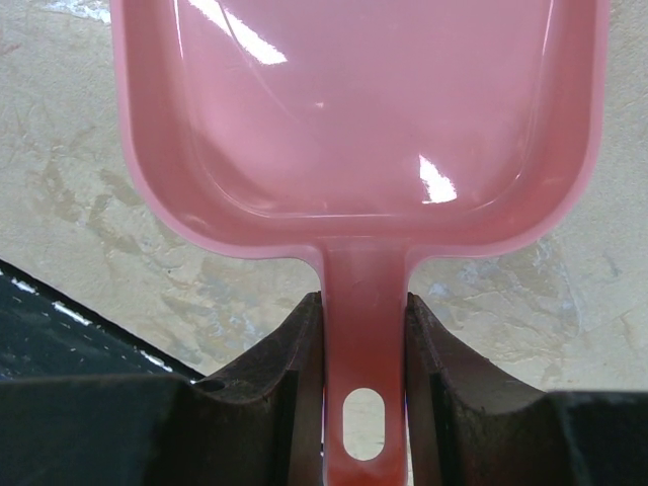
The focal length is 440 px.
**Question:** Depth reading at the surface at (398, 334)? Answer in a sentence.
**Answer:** The estimated depth of the surface at (398, 334) from the camera is 12.8 centimetres.

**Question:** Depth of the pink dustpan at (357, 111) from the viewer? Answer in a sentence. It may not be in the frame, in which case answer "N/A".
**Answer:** The camera depth at the pink dustpan at (357, 111) is 14.6 centimetres.

